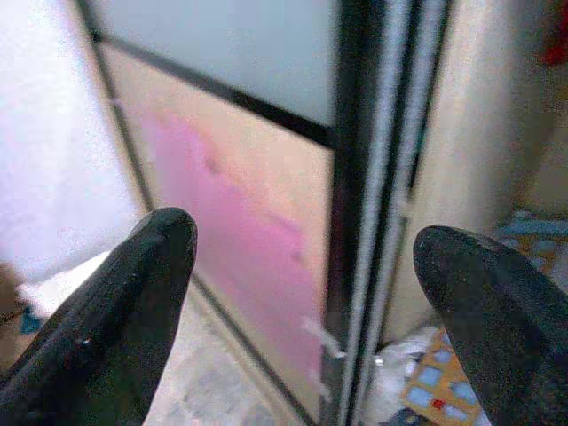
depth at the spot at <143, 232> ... 8.0 centimetres
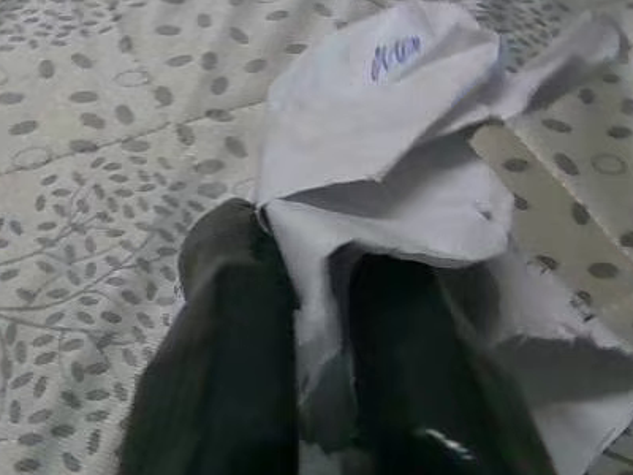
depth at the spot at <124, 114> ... 19.2 centimetres
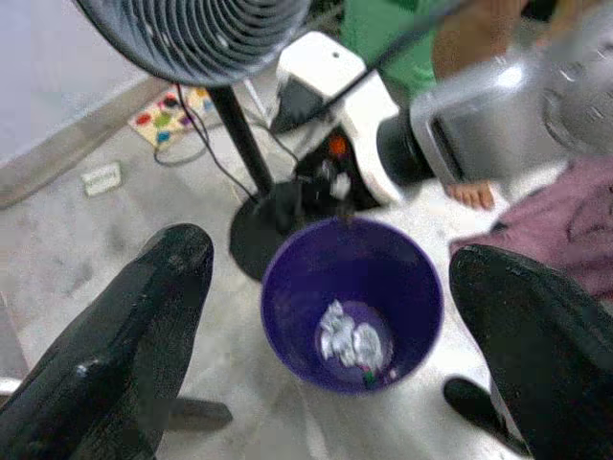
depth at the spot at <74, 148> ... 114.6 centimetres
